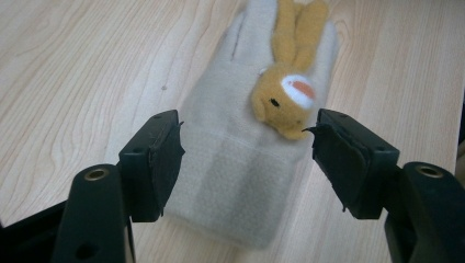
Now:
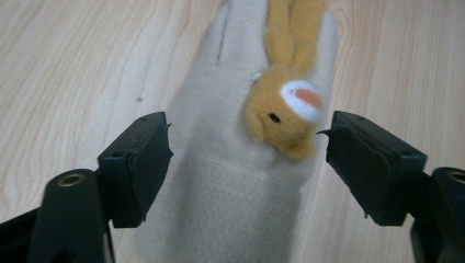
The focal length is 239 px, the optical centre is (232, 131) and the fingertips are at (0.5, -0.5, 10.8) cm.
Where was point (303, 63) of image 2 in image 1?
[303, 62]
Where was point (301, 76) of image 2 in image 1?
[299, 72]
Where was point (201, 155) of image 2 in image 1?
[214, 130]
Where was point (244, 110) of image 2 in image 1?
[251, 96]
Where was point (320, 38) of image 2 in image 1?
[321, 44]
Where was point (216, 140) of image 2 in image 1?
[227, 119]
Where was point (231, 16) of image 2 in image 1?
[246, 22]
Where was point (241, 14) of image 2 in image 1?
[254, 21]
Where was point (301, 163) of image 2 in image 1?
[296, 144]
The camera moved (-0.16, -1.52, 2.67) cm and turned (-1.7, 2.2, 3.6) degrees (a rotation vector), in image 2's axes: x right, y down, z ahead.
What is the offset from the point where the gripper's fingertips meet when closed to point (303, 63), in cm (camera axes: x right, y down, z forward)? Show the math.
Match in image 1: (303, 62)
Lens distortion: small
Without the rotation = (303, 62) rotated by (1.7, -2.2, -3.6) degrees = (289, 51)
Shift in x = 289 − 303 = -14 px
Pixels from centre = 289 − 232 = 57 px
Depth = (focal length × move right − pixels from centre × move ahead) / shift = (239 × (-0.16) − 57 × 2.67) / (-14) = (-38.24 − 152.19) / (-14) = -190.43 / (-14) = 13.6 cm
Right of the camera = (x − centre x) × depth / focal length = (303 − 232) × 13.6 / 239 = 4.0 cm
Down from the camera = (y − centre y) × depth / focal length = (63 − 131) × 13.6 / 239 = -3.9 cm
From the fingertips = (right, down, depth) − fingertips = (4.0, -3.9, 13.6) − (0.5, -0.5, 10.8) = (3.5, -3.4, 2.8) cm
Would the fingertips close on that exact spot? no
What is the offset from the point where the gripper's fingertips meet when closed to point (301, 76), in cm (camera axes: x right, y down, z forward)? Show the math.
Match in image 1: (299, 72)
Lens distortion: small
Without the rotation = (299, 72) rotated by (1.7, -2.2, -3.6) degrees = (286, 61)
Shift in x = 286 − 301 = -15 px
Pixels from centre = 286 − 232 = 54 px
Depth = (focal length × move right − pixels from centre × move ahead) / shift = (239 × (-0.16) − 54 × 2.67) / (-15) = (-38.24 − 144.18) / (-15) = -182.42 / (-15) = 12.2 cm
Right of the camera = (x − centre x) × depth / focal length = (301 − 232) × 12.2 / 239 = 3.5 cm
Down from the camera = (y − centre y) × depth / focal length = (76 − 131) × 12.2 / 239 = -2.8 cm
From the fingertips = (right, down, depth) − fingertips = (3.5, -2.8, 12.2) − (0.5, -0.5, 10.8) = (3.0, -2.3, 1.4) cm
Would the fingertips close on that exact spot? no
